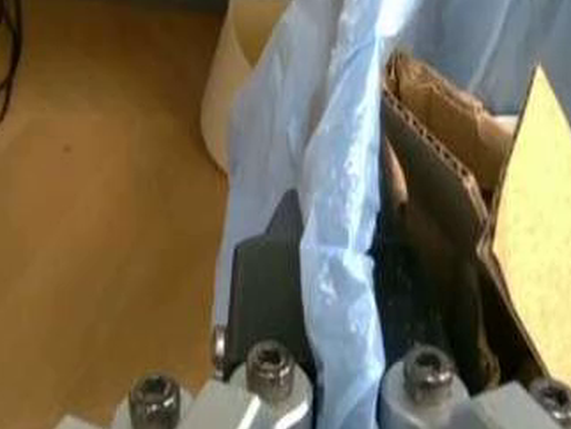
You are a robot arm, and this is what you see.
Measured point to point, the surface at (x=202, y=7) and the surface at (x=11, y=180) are 46.5 cm apart.
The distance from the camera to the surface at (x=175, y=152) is 104.6 cm.
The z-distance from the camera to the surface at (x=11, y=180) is 90.2 cm.
